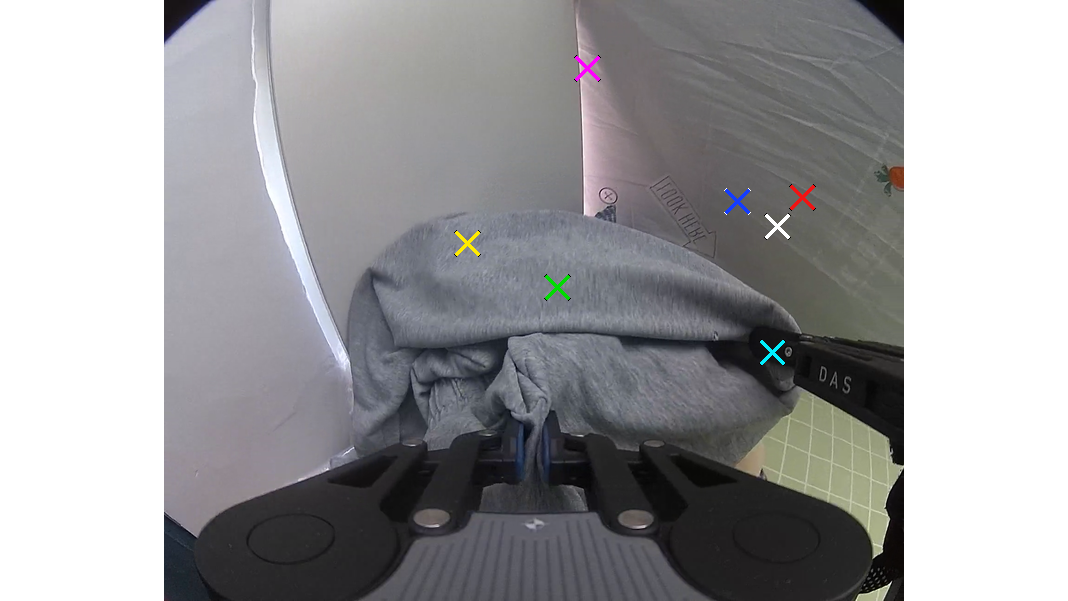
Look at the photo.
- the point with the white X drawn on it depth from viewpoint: 34 cm
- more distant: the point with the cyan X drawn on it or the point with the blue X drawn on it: The point with the blue X drawn on it
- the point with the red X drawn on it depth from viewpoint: 28 cm
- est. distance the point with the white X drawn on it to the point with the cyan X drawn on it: 28 cm
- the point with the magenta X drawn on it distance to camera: 36 cm
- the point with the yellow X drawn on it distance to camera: 26 cm
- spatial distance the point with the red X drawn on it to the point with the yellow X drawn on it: 37 cm
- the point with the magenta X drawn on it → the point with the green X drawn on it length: 37 cm
